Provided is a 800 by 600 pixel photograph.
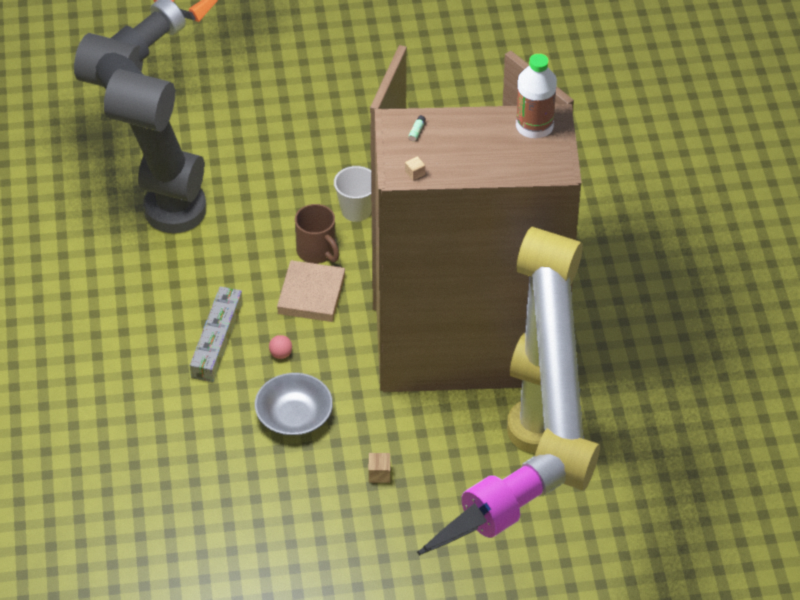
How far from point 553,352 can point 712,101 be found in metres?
1.15

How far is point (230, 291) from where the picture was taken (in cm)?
434.1

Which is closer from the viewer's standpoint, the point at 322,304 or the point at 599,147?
the point at 322,304

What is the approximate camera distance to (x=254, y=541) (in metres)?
4.03

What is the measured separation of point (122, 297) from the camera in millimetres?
4382

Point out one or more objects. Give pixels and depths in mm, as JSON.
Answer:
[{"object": "mug", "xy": [316, 234], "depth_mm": 4373}, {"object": "cup", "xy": [354, 192], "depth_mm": 4527}]

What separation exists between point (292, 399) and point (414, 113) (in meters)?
0.61

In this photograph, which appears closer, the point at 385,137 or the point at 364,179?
the point at 385,137

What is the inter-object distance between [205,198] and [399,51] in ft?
2.09

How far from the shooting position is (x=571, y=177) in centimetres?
384.9

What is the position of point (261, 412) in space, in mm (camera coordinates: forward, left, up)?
(4184, 247, -201)

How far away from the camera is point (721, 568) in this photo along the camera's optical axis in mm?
3994

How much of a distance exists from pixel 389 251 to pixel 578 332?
1.762 ft

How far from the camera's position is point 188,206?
4.48m

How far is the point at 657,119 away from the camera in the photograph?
468.5 cm

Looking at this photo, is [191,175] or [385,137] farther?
[191,175]

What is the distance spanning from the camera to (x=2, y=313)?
4357mm

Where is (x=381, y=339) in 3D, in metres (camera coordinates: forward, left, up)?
(4.128, 0.033, -0.070)
